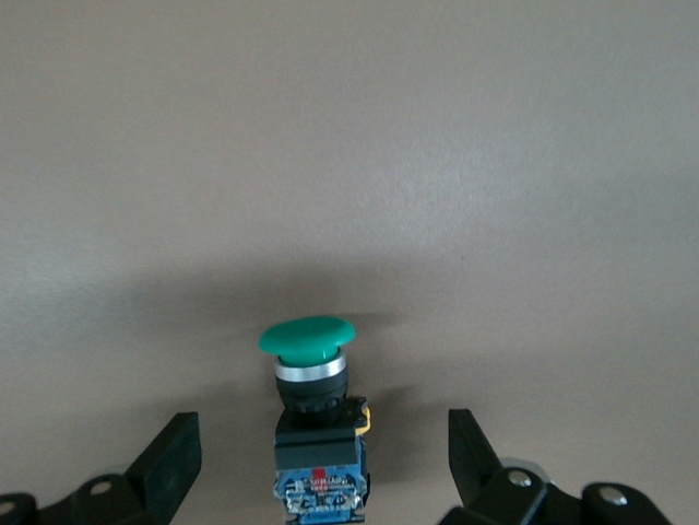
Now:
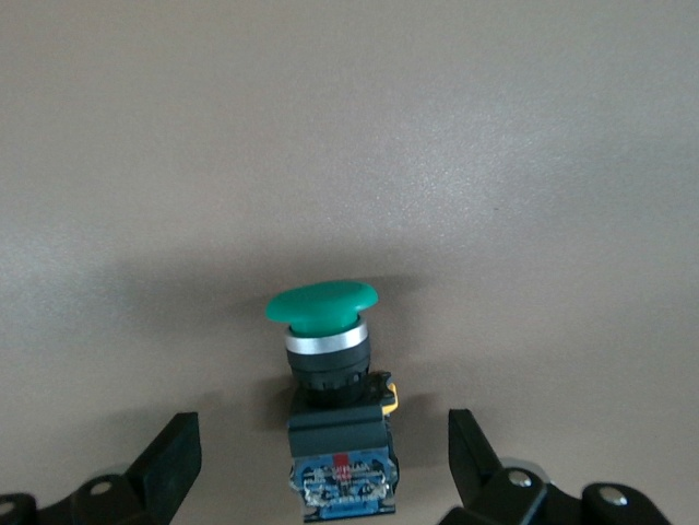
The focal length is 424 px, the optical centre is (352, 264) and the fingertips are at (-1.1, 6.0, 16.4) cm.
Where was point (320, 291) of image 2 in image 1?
[306, 326]
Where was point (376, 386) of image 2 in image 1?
[352, 410]
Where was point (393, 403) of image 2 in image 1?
[366, 425]
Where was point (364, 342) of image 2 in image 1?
[342, 372]
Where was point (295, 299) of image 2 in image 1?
[284, 333]
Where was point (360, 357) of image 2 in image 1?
[339, 384]
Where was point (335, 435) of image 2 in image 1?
[315, 452]
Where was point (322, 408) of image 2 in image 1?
[304, 428]
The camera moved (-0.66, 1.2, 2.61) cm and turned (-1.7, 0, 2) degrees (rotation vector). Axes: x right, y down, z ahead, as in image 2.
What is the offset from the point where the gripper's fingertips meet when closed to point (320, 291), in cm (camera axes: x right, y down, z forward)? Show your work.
Match in image 1: (306, 326)
Lens distortion: small
Corrected for the turn = (306, 326) rotated by (1.7, 0, -2) degrees = (308, 315)
Disparity in y = 315 - 291 = 24 px
Pixels from centre = 315 - 264 = 51 px
Depth = (focal length * move down - pixels from centre * move ahead) / disparity = (424 * 1.2 - 51 * 2.61) / 24 = (508.8 - 133.11) / 24 = 375.69 / 24 = 15.7 cm
Right of the camera = (x - centre x) * depth / focal length = (320 - 352) * 15.7 / 424 = -1.2 cm
Down from the camera = (y - centre y) * depth / focal length = (291 - 264) * 15.7 / 424 = 1.0 cm
From the fingertips = (right, down, depth) - fingertips = (-1.2, 1.0, 15.7) - (-1.1, 6.0, 16.4) = (-0.1, -5.0, -0.7) cm
Between the fingers? no
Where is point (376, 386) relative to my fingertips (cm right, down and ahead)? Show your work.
Match in image 1: (352, 410)
Lens distortion: small
Corrected for the turn = (352, 410) rotated by (1.7, 0, -2) degrees = (357, 396)
Disparity in x = 357 - 376 = -19 px
Pixels from centre = 357 - 352 = 5 px
Depth = (focal length * move right - pixels from centre * move ahead) / disparity = (424 * (-0.66) - 5 * 2.61) / (-19) = (-279.84 - 13.05) / (-19) = -292.89 / (-19) = 15.4 cm
Right of the camera = (x - centre x) * depth / focal length = (376 - 352) * 15.4 / 424 = 0.9 cm
Down from the camera = (y - centre y) * depth / focal length = (386 - 264) * 15.4 / 424 = 4.4 cm
From the fingertips = (right, down, depth) - fingertips = (0.9, 4.4, 15.4) - (-1.1, 6.0, 16.4) = (2.0, -1.6, -1.0) cm
Between the fingers? maybe
